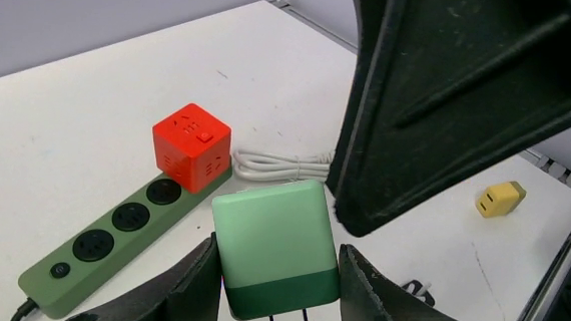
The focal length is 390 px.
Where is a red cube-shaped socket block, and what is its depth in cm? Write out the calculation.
Position in the image: (192, 138)
Edge pixels: (168, 116), (217, 175)
Span in pixels = √((217 - 168)² + (175 - 116)²) = 77 px
Actual span ≈ 7.9 cm
Distance from the camera = focal length × actual span / span in pixels = 390 × 7.9 / 77 = 40.0 cm
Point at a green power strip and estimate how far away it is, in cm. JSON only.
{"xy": [67, 276], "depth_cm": 35.1}
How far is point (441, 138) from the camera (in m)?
0.113
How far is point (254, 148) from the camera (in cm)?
53.0
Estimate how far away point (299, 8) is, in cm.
85.3
